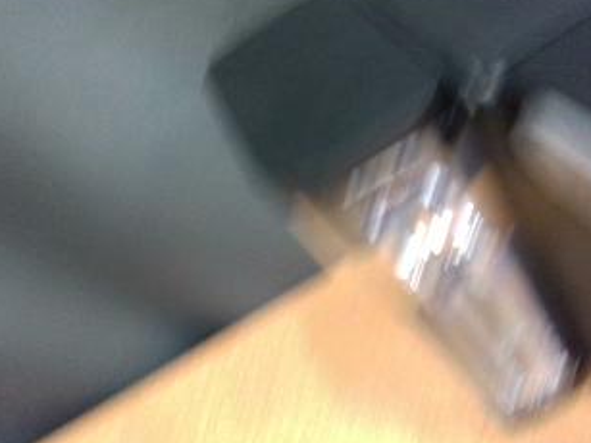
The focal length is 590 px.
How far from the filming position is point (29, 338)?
53.3 cm

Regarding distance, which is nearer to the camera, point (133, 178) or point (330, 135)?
point (330, 135)

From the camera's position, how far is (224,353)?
56.8 centimetres

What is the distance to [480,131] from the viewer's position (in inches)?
8.21

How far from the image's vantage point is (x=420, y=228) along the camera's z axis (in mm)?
201

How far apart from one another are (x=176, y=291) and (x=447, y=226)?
0.38 meters

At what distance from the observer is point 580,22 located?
6.82 inches

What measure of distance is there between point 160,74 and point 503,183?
0.815ft

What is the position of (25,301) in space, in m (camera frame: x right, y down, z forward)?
(-0.225, 0.067, 0.502)

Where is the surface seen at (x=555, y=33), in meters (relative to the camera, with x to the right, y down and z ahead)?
(0.078, -0.056, 0.175)

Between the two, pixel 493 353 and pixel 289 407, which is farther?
pixel 289 407

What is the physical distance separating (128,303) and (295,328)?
15.3 centimetres

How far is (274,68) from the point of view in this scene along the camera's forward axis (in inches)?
9.40

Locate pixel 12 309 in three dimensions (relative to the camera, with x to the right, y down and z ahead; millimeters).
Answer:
(-237, 73, 504)

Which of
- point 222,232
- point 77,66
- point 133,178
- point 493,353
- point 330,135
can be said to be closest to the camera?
point 330,135

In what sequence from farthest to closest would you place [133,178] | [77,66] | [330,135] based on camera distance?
1. [133,178]
2. [77,66]
3. [330,135]

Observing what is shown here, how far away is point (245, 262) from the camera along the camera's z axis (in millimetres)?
535

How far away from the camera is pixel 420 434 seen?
433mm

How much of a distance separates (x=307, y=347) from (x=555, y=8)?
39.3 cm

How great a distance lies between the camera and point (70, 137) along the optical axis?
40.6cm

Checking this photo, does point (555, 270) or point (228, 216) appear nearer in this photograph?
point (555, 270)

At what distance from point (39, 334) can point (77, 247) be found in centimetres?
11.2

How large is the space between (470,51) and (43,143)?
1.021ft
